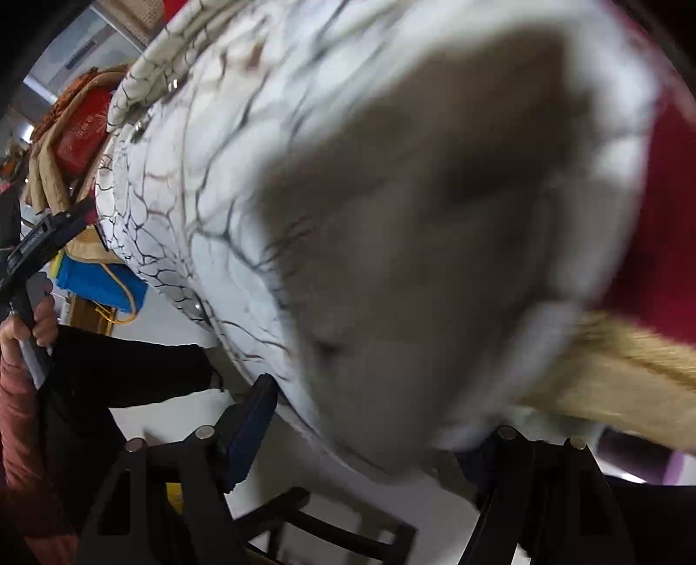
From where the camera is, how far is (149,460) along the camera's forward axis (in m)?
0.058

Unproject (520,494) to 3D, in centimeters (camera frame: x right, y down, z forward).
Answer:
(4.4, 5.0, 4.7)

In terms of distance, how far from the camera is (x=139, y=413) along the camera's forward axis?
315 mm

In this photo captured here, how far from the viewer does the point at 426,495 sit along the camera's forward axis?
0.573ft

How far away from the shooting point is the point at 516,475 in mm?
54

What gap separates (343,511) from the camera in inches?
7.56

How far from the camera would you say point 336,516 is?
0.192 m

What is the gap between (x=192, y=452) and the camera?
6.4 cm

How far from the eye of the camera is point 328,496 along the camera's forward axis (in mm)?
201

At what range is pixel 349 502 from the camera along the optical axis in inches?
7.62
